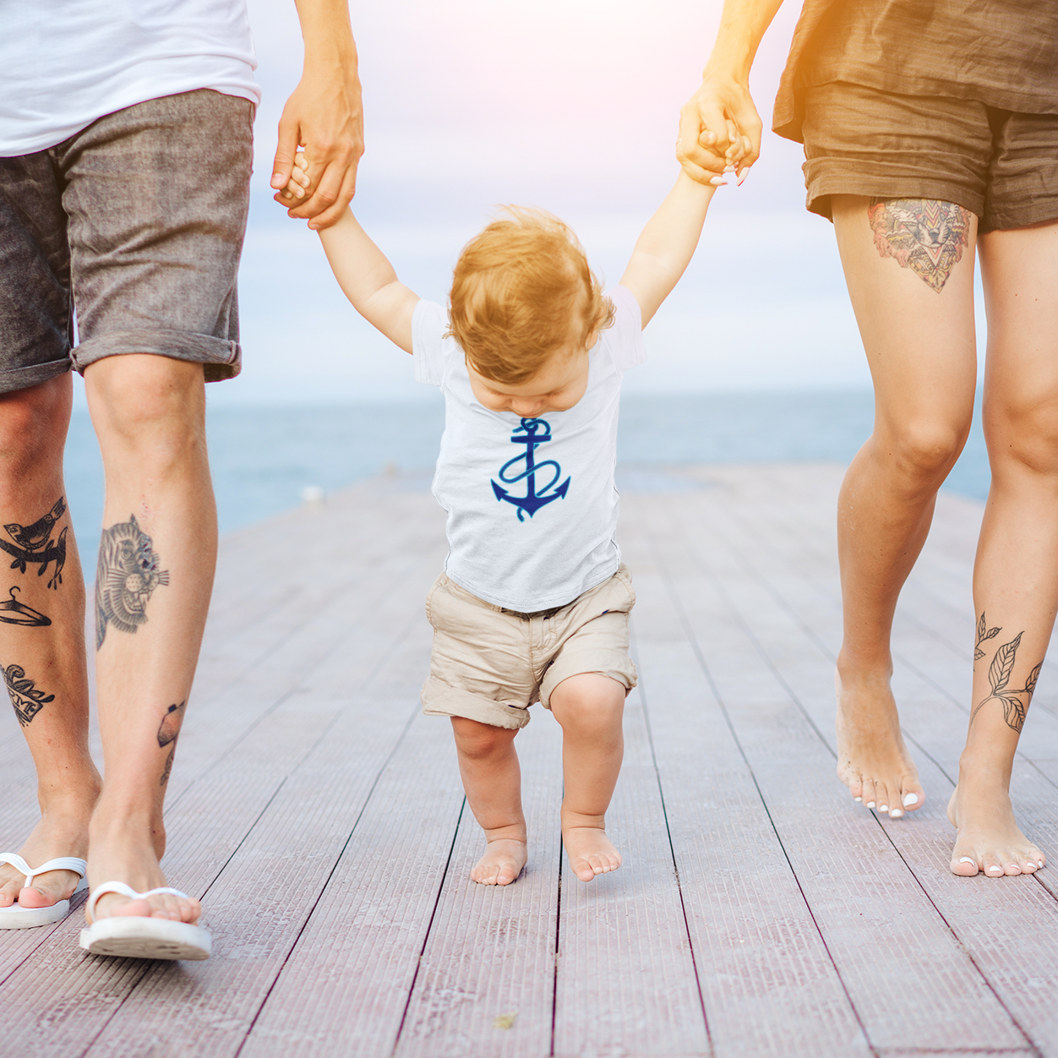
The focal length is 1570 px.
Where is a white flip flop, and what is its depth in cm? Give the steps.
Pixel: (142, 930)
Endpoints: (88, 916), (212, 945)
Apparent size = √((212 - 88)² + (945 - 916)²) = 127 px
Physical size ≈ 11.5 cm
Depth = focal length · physical size / apparent size = 1570 · 11.5 / 127 = 142.2 cm
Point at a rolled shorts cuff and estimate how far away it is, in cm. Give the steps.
Pixel: (880, 185)
Endpoints: (805, 177), (983, 198)
Apparent size = √((983 - 805)² + (198 - 177)²) = 179 px
Physical size ≈ 20.1 cm
Depth = focal length · physical size / apparent size = 1570 · 20.1 / 179 = 176.3 cm
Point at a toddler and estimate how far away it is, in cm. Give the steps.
Pixel: (528, 499)
Endpoints: (517, 209), (517, 875)
Apparent size = 875 - 209 = 666 px
Physical size ≈ 71.1 cm
Depth = focal length · physical size / apparent size = 1570 · 71.1 / 666 = 167.6 cm
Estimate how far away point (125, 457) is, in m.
1.56
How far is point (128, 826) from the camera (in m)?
1.49
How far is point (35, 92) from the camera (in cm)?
156.7
